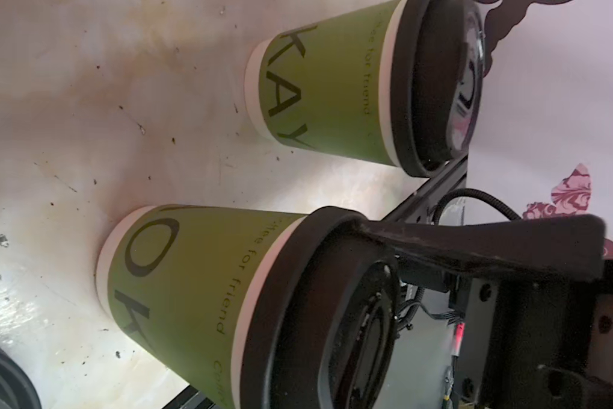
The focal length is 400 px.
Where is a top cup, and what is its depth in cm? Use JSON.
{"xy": [363, 86], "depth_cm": 19.1}
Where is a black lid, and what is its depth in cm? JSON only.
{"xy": [440, 43], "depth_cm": 17.5}
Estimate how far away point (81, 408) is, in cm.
19.4
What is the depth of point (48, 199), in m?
0.168
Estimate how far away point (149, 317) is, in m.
0.156
